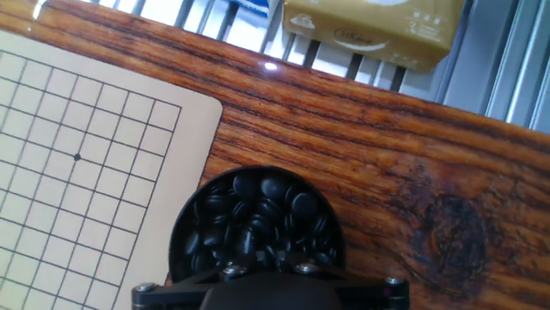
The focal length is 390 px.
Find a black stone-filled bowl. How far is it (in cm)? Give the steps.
Location: (259, 210)
Opposite edges: (173, 227), (333, 213)
Span in the image = √((333 − 173)² + (227 − 213)²) = 161 px
Real span ≈ 11.8 cm
Depth = focal length × real span ÷ span in the image = 390 × 11.8 ÷ 161 = 28.6 cm
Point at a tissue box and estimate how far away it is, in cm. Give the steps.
Location: (400, 31)
Opposite edges: (307, 36), (453, 36)
Span in the image = 453 − 307 = 146 px
Real span ≈ 11.4 cm
Depth = focal length × real span ÷ span in the image = 390 × 11.4 ÷ 146 = 30.5 cm
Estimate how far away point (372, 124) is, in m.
0.338
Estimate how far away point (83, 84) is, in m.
0.340
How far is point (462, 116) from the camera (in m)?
0.337
